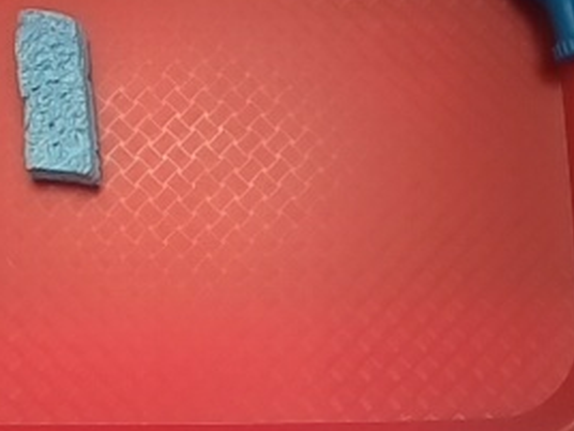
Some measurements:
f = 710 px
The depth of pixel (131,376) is 28.1 cm.
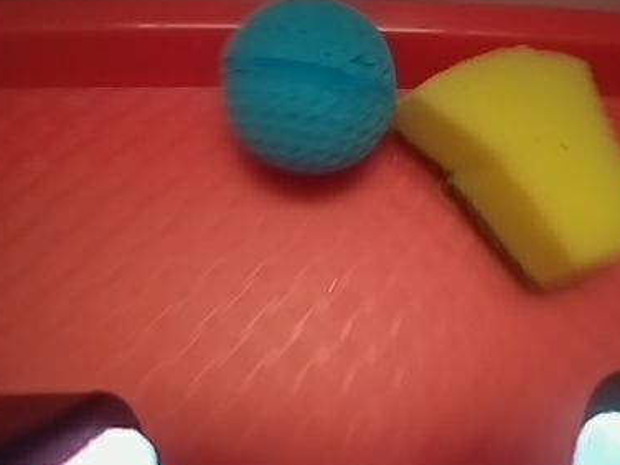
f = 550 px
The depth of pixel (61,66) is 15.1 cm.
